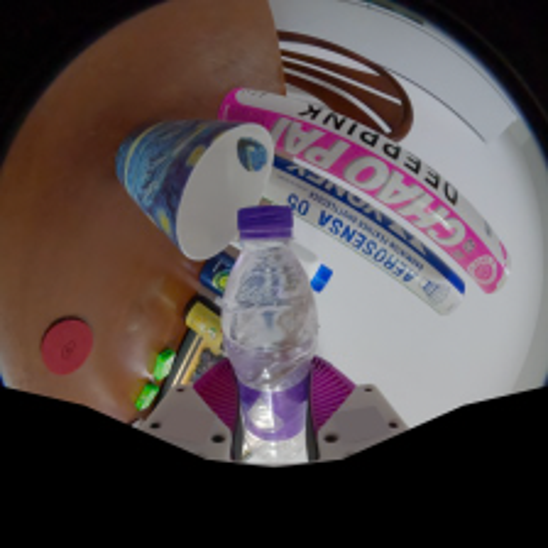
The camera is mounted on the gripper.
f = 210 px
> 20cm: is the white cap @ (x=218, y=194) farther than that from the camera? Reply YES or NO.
NO
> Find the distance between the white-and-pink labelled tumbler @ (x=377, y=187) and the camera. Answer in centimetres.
16.8cm
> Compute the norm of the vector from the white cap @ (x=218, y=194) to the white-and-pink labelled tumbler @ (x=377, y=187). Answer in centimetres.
13.8cm
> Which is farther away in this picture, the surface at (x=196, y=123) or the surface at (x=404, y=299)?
the surface at (x=404, y=299)
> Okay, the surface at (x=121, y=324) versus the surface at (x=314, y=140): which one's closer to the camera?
the surface at (x=314, y=140)
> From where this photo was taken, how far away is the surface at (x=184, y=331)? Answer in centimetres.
46.2cm
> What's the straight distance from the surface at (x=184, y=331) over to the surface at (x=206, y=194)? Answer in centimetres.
41.6cm
